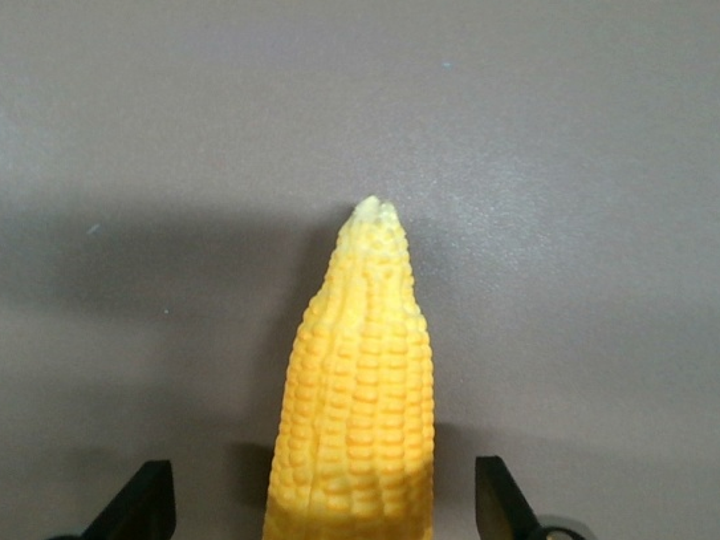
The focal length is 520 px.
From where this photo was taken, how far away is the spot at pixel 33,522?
161 millimeters

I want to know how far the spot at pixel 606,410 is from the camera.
167 millimeters

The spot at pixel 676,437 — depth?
168 millimeters

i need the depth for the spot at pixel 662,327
166 millimeters

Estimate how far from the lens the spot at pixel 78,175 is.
155 millimeters

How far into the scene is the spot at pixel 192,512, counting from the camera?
163 millimeters

